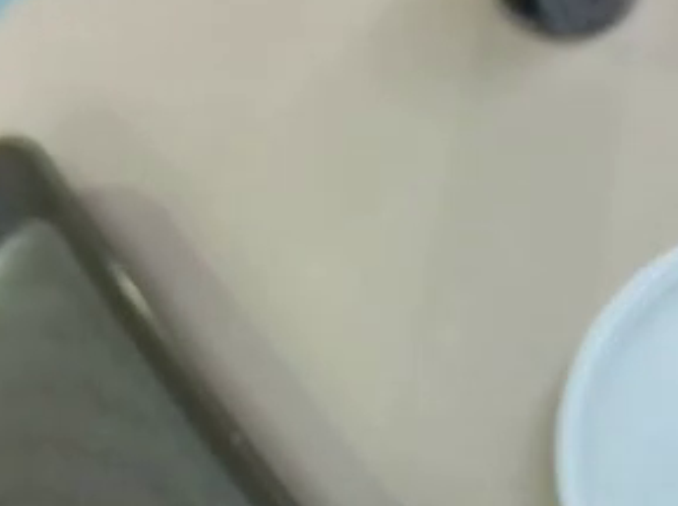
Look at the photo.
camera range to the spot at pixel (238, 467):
256 mm
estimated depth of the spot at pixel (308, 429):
257 mm
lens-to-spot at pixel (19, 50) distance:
329 mm
